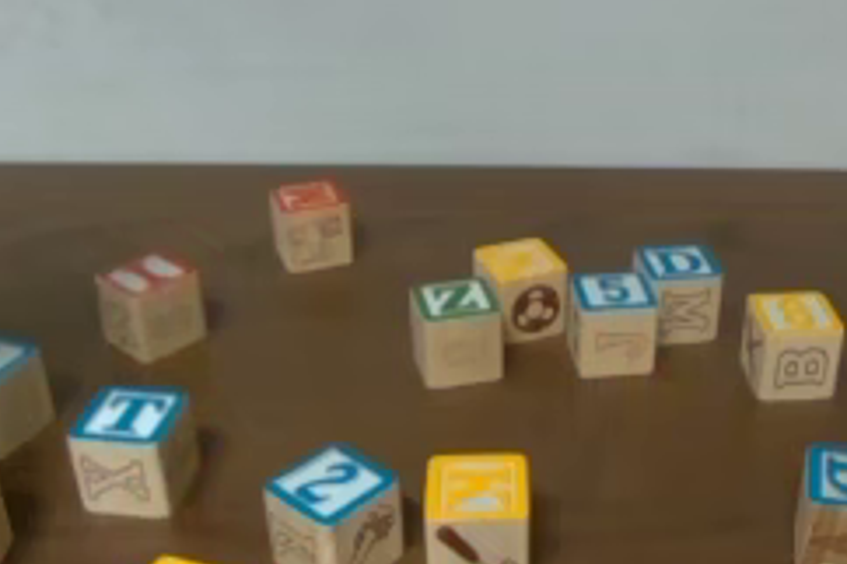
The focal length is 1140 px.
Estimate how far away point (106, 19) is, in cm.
58.2
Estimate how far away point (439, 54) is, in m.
0.597
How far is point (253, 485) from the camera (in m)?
0.387
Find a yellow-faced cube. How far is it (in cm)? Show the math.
Location: (789, 341)
Edges: (792, 292), (792, 397)
Span in the image = 397 − 292 = 105 px
True span ≈ 4.0 cm
Depth = focal length × true span ÷ span in the image = 1140 × 4.0 ÷ 105 = 43.4 cm
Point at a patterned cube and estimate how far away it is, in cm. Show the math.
Location: (330, 499)
Edges: (279, 558), (395, 481)
Span in the image = √((395 − 279)² + (558 − 481)²) = 139 px
True span ≈ 4.4 cm
Depth = focal length × true span ÷ span in the image = 1140 × 4.4 ÷ 139 = 36.1 cm
